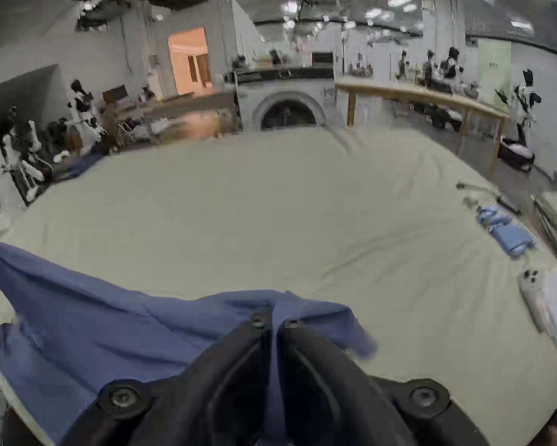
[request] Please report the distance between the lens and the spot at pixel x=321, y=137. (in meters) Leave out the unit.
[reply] 0.783
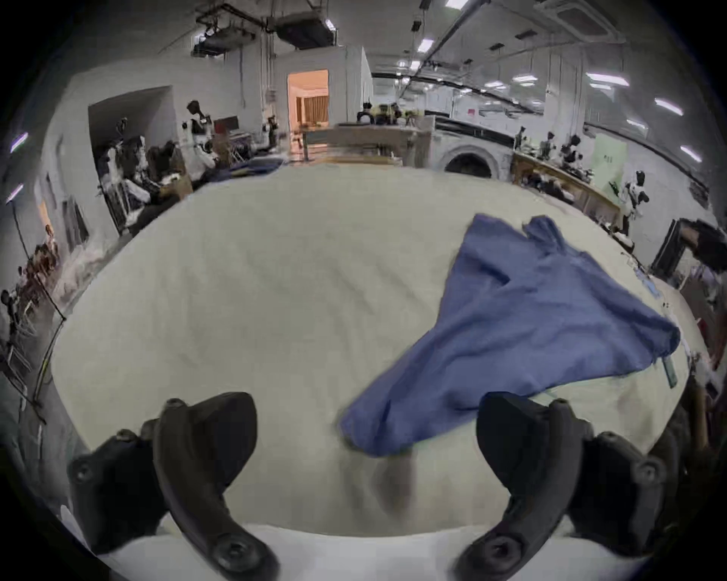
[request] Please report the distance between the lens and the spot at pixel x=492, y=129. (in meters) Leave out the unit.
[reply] 0.910
